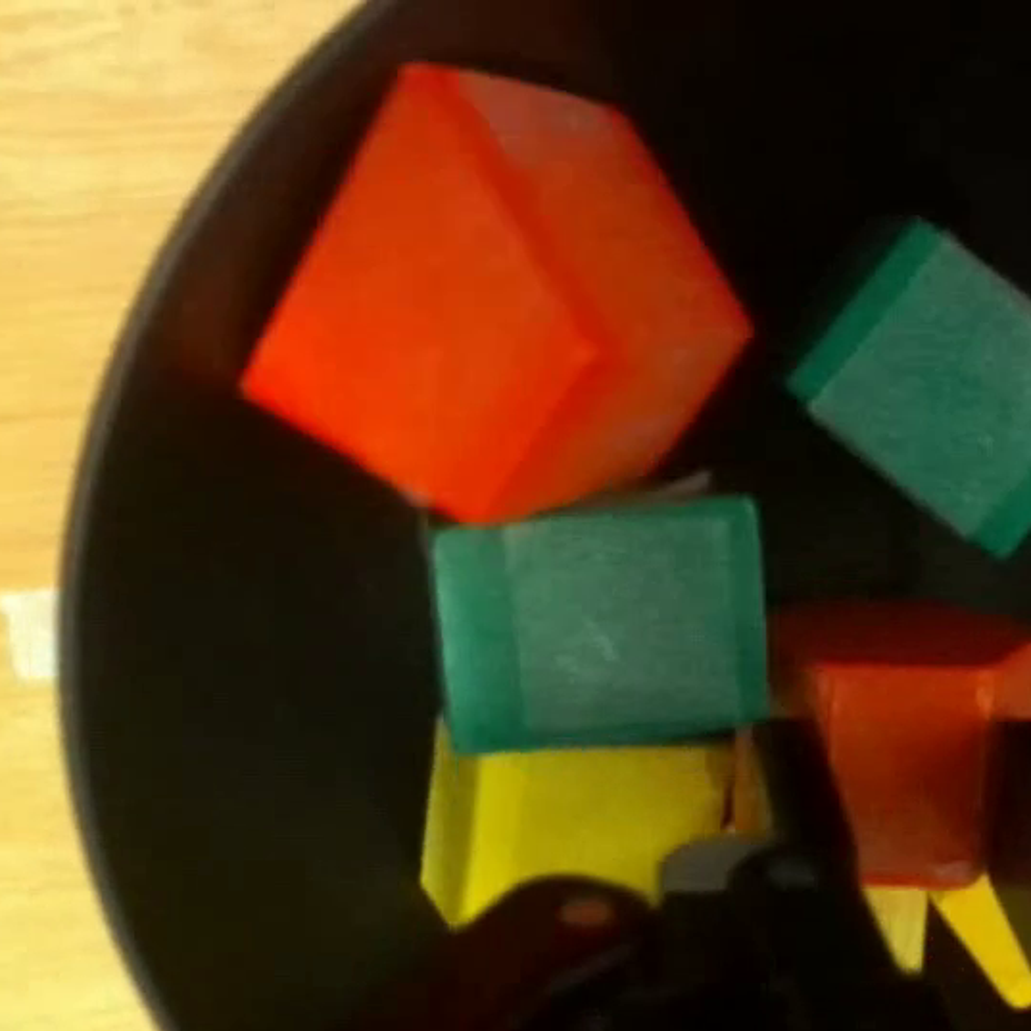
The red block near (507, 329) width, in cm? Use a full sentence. A grasp on the red block near (507, 329) requires a jaw opening of about 4.4 cm.
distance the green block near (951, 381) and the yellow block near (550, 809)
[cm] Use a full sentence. The Euclidean distance from the green block near (951, 381) to the yellow block near (550, 809) measures 7.2 cm.
